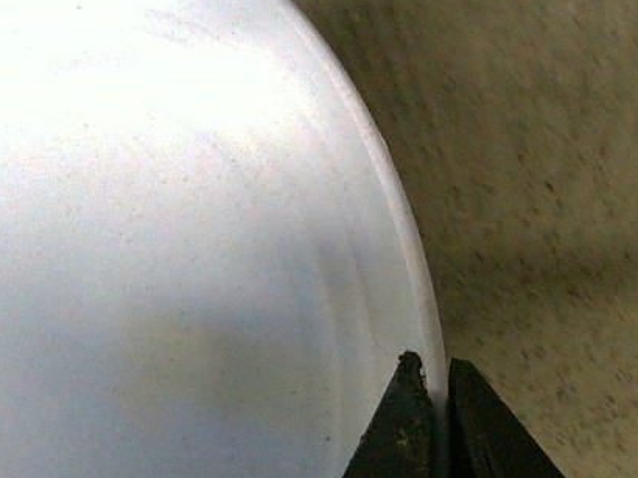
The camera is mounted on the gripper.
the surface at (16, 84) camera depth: 16.2 centimetres
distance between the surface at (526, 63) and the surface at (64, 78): 16.5 centimetres
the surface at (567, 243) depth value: 21.1 centimetres
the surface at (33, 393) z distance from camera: 15.4 centimetres
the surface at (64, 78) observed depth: 15.5 centimetres
